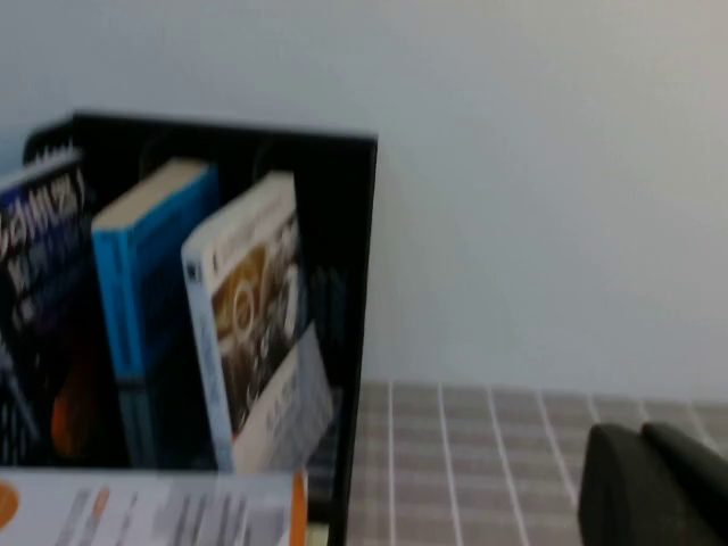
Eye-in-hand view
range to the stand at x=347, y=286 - 61.3cm
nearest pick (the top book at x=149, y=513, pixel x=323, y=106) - the top book at x=149, y=513
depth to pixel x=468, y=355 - 67.6cm
